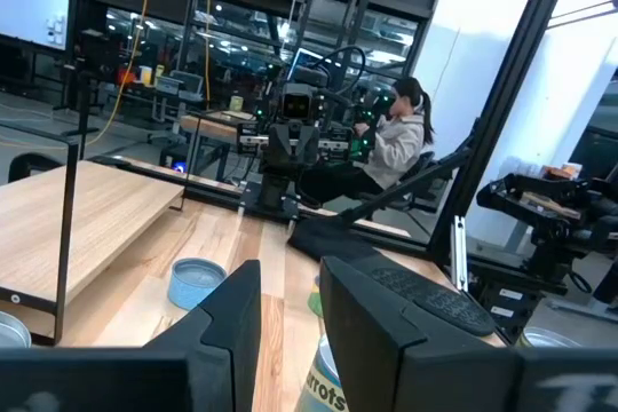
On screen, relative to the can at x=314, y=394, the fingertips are higher.
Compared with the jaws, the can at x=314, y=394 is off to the right.
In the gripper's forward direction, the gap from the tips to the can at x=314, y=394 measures 8 cm.
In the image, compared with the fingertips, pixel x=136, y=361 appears lower.
